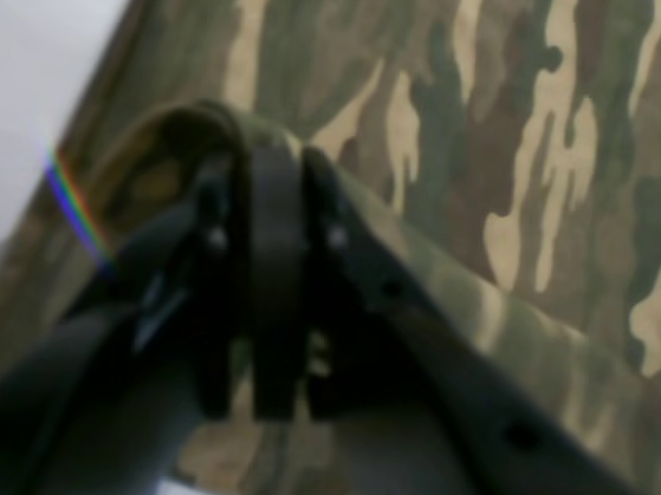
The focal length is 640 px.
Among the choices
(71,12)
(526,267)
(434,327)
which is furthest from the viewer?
(526,267)

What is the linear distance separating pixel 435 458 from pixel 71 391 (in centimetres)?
3.9

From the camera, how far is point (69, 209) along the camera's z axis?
0.482 feet

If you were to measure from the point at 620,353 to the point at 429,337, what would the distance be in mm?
180

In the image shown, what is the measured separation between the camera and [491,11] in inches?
8.93

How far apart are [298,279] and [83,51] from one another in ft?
0.31

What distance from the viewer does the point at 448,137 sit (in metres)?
0.21

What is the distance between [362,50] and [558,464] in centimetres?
16.1

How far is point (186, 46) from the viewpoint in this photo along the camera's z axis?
0.555 ft

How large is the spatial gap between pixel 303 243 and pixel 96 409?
0.04 metres

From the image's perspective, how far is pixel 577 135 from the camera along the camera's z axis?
238 mm

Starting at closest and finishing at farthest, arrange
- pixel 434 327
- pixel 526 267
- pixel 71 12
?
1. pixel 434 327
2. pixel 71 12
3. pixel 526 267

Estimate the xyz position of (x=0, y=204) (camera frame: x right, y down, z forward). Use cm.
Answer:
(-7.6, -1.0, 14.1)

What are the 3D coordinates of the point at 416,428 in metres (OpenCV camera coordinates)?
(0.009, 0.020, 0.073)

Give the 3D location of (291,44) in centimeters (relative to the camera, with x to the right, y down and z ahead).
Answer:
(-1.2, -6.1, 19.0)

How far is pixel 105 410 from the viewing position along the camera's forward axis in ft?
0.23

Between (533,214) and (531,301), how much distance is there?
1.18 inches

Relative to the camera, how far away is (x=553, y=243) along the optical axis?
0.755ft

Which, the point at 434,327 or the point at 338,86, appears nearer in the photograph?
the point at 434,327

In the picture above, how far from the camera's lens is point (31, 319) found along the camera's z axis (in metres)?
0.14

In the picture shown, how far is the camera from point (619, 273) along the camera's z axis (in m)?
0.24

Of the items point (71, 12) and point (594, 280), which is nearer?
point (71, 12)
